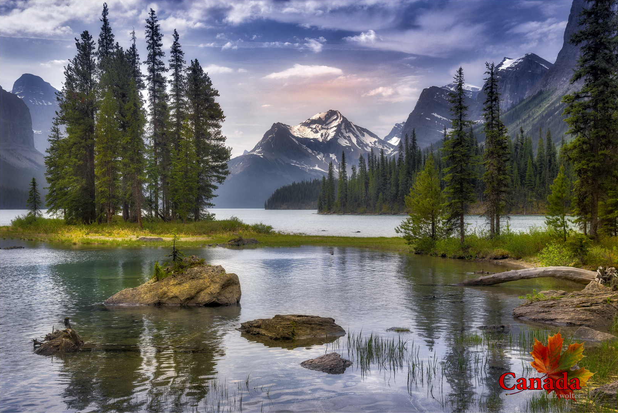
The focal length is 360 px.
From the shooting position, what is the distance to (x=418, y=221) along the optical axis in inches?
1504

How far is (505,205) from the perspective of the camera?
116 feet

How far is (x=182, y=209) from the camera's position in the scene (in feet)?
175

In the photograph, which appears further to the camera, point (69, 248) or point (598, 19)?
point (69, 248)

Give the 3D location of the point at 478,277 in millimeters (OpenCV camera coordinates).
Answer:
(10209, 4264, 21822)

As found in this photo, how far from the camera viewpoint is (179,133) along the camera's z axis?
56416 millimetres

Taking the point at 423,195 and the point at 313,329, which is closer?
the point at 313,329

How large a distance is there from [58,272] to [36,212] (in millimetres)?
57969

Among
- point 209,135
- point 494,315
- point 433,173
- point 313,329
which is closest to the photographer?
point 313,329

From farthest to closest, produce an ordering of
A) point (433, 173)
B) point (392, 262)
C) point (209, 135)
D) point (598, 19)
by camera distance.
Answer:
point (209, 135)
point (433, 173)
point (392, 262)
point (598, 19)

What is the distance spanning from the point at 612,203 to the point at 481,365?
69.5 feet

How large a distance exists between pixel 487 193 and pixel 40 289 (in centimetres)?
3561

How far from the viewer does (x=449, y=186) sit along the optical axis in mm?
34946

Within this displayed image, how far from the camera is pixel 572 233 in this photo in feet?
85.3

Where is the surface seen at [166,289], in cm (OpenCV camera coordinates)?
(-671, 387, 1704)

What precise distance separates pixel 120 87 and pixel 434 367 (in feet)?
187

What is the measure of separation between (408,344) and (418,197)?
1096 inches

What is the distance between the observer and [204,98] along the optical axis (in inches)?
2274

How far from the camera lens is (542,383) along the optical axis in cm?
808

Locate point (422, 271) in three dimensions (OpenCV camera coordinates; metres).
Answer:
(8.50, 4.86, 27.09)

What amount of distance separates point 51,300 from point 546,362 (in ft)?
64.3

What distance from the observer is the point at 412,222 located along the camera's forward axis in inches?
1527
